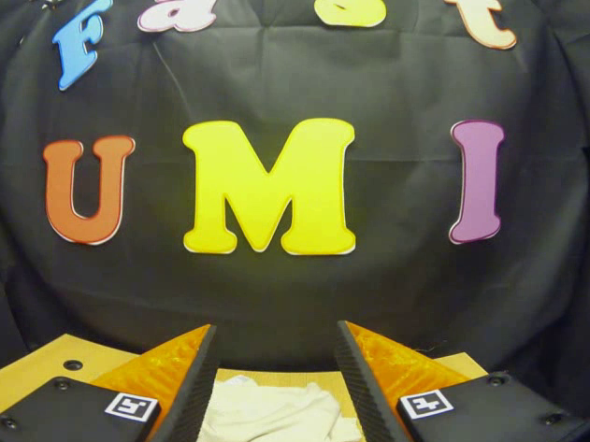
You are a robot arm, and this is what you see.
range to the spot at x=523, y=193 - 0.582m
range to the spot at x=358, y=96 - 0.577m
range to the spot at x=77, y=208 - 0.594m
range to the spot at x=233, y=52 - 0.574m
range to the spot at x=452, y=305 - 0.615m
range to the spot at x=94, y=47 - 0.524m
